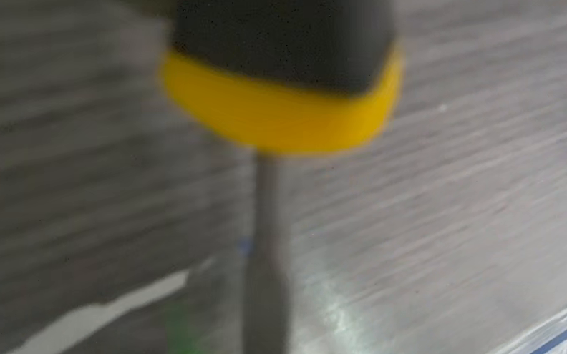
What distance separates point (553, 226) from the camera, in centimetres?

Somewhere near 15.7 cm.

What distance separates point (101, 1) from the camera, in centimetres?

Somewhere near 3.7 cm.

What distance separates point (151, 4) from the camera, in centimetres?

Somewhere near 3.9 cm.

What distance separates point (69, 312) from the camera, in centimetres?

Somewhere near 5.9 cm.

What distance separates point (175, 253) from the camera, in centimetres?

Somewhere near 6.3 cm.

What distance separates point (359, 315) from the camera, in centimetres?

Somewhere near 11.5 cm.

